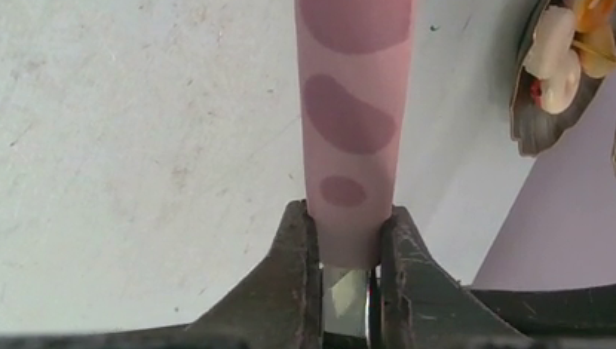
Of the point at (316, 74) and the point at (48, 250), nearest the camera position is the point at (316, 74).
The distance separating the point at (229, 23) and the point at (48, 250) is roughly six inches.
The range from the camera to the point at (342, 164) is four inches.
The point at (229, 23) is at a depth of thirteen inches.
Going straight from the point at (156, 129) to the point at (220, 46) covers two inches.
